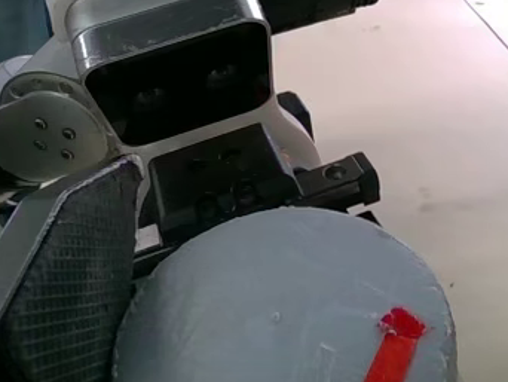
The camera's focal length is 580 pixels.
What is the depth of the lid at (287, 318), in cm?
8.4
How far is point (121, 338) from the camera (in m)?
0.09
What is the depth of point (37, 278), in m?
0.07
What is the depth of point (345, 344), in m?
0.08
